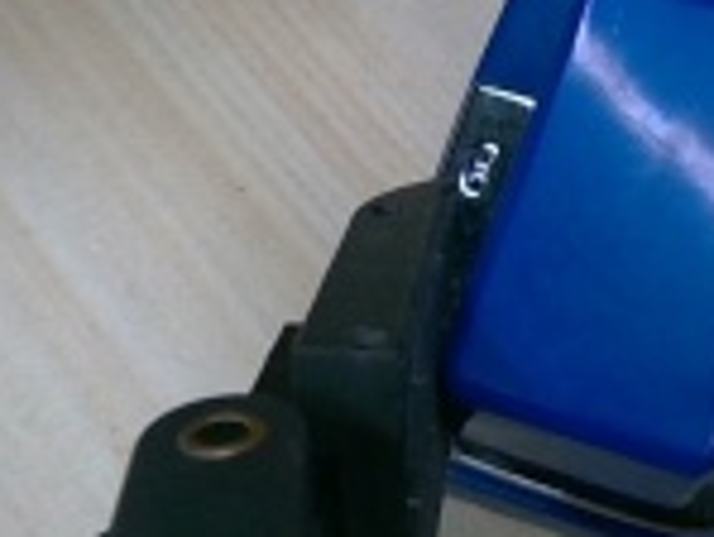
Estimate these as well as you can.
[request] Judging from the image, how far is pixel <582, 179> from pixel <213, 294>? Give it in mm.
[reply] 76 millimetres.
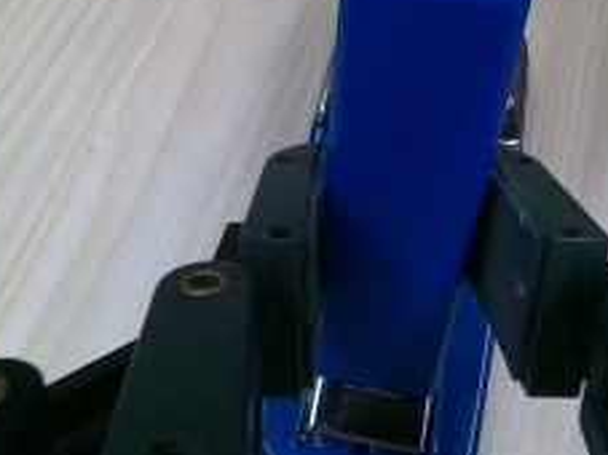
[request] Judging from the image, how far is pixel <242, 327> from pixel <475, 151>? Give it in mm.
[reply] 39 millimetres.
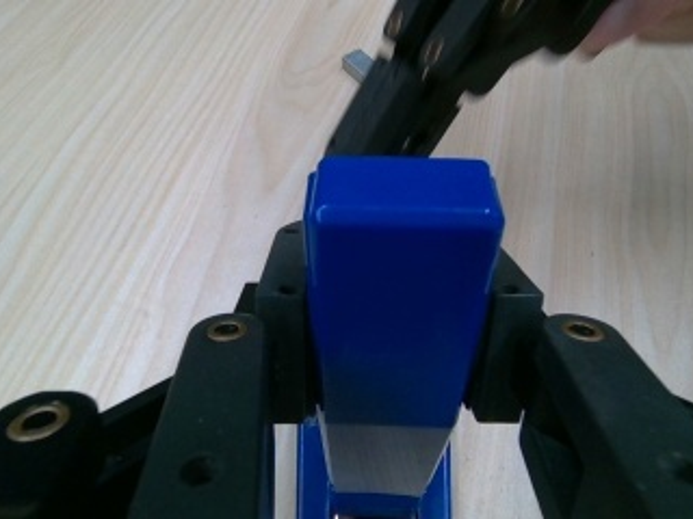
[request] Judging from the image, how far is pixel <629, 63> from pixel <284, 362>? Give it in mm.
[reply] 281 millimetres.
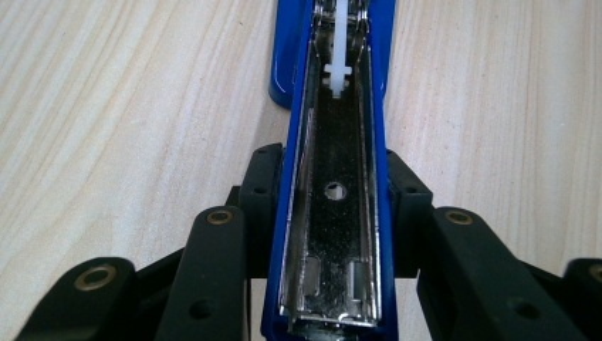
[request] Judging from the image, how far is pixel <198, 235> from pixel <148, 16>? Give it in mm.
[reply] 128 millimetres.
